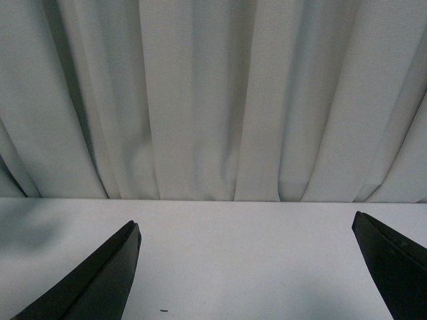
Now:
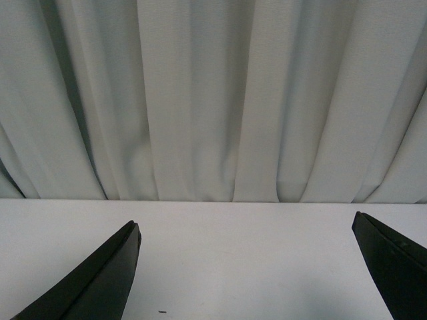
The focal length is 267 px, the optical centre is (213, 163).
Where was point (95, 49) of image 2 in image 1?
[96, 48]
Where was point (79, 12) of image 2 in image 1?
[80, 10]
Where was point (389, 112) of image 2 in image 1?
[391, 111]
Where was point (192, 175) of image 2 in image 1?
[193, 174]
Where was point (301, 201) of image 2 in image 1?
[302, 200]
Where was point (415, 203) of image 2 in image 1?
[416, 202]
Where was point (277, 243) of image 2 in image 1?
[278, 242]
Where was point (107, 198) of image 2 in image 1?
[108, 197]
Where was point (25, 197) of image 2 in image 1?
[26, 195]
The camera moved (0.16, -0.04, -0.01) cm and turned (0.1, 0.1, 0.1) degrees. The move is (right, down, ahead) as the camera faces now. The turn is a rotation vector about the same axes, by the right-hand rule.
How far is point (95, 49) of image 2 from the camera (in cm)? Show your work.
In image 1: (96, 48)
Lens distortion: small
With the camera's turn undone = (96, 48) rotated by (-0.1, -0.1, -0.1) degrees = (95, 49)
Disparity in x = 95 − 95 = 0 px, too small to triangulate
Depth by eye ≈ 34.7 cm
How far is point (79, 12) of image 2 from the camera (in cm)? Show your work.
In image 1: (80, 10)
Lens distortion: small
With the camera's turn undone = (80, 10) rotated by (-0.1, -0.1, -0.1) degrees = (79, 11)
Disparity in y = 11 − 12 = -1 px, too small to triangulate
Depth by eye ≈ 31.9 cm
